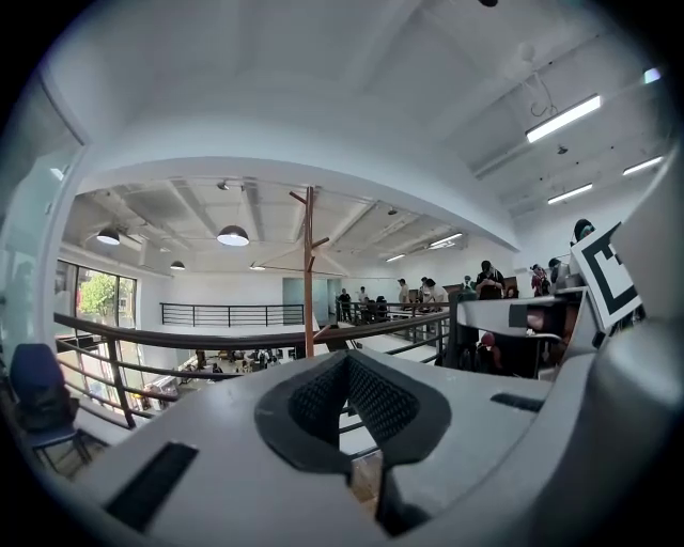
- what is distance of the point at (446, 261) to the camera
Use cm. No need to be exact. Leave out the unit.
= 592
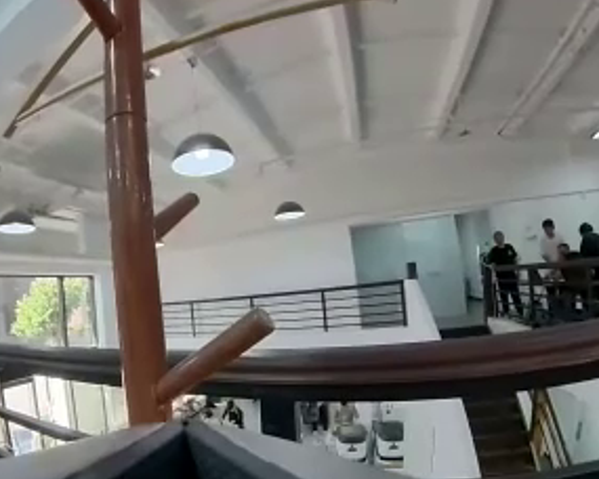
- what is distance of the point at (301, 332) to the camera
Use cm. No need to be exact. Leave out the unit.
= 618
